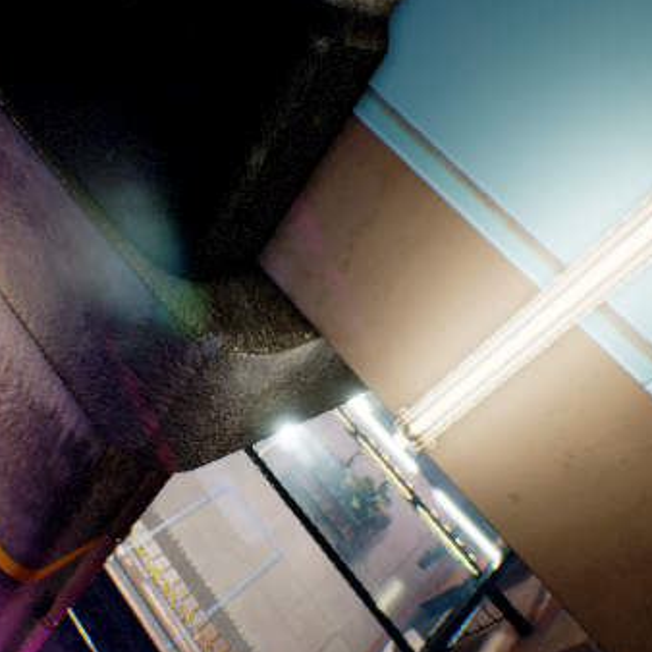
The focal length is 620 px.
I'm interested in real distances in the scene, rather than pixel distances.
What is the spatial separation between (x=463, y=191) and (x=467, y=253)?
306 mm

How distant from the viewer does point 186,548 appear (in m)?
19.2

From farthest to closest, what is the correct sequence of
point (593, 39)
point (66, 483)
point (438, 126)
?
point (66, 483) > point (438, 126) > point (593, 39)

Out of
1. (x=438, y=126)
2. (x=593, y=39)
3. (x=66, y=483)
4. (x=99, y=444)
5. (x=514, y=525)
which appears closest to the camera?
(x=593, y=39)

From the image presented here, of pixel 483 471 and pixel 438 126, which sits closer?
pixel 438 126

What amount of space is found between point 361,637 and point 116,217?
20.8 m

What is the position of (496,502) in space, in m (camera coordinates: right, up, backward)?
(0.91, -0.98, -3.54)

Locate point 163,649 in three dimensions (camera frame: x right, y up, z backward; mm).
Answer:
(-4700, -9315, -16705)

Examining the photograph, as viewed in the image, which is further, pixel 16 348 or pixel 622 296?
pixel 16 348

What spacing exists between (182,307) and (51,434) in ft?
6.85

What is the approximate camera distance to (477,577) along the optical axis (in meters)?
16.1

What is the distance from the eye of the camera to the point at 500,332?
10.7 ft

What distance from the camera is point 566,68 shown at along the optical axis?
2.87m

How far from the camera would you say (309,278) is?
387 cm

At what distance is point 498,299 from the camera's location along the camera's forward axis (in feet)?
10.8

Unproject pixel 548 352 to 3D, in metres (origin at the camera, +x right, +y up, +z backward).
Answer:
(1.05, -0.14, -3.21)

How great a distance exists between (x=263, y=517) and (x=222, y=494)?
5.61 ft

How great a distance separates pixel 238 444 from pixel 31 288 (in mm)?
2018

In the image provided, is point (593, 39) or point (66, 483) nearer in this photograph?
point (593, 39)

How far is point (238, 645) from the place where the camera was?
18.1 meters

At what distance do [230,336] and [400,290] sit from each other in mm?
989

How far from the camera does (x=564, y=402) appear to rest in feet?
10.6

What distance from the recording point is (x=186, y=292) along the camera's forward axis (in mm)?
3590
